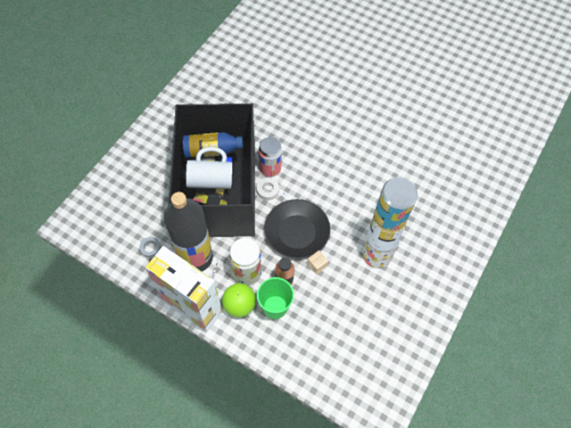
distance from camera to the plate seen at <297, 228>? Answer: 1.52m
Can you tell how far the mug seen at <209, 171> is from the camera? Answer: 1.40m
distance camera the bottle seen at <211, 141> Answer: 1.46m
What depth does the camera see point <211, 366> at? Answer: 2.29m
